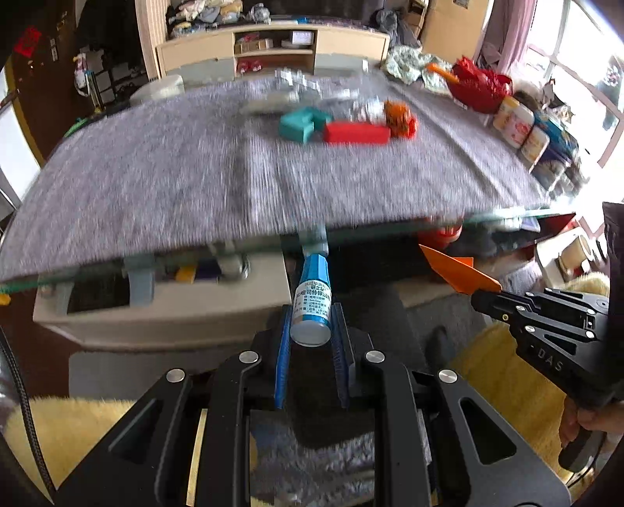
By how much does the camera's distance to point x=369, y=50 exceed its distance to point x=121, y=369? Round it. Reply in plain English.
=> Relative to point x=121, y=369, point x=369, y=50 is further back by 0.73 m.
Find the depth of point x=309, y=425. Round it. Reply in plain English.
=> The z-distance from the camera to point x=309, y=425 is 0.23 m.
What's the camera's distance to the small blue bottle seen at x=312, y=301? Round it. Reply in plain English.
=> The camera is separated from the small blue bottle seen at x=312, y=301 by 0.11 m.
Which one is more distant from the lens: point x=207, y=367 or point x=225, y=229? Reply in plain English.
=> Measured from the camera, the farther of point x=207, y=367 and point x=225, y=229 is point x=207, y=367.
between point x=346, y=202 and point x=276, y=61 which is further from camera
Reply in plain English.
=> Depth comparison of point x=346, y=202 and point x=276, y=61: the farther is point x=276, y=61.
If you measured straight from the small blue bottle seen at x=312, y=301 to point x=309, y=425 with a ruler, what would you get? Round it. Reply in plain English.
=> distance from the small blue bottle seen at x=312, y=301 to point x=309, y=425 is roughly 0.22 m
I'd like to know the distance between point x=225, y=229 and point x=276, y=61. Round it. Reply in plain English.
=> The segment joining point x=225, y=229 and point x=276, y=61 has a length of 1.71 m.
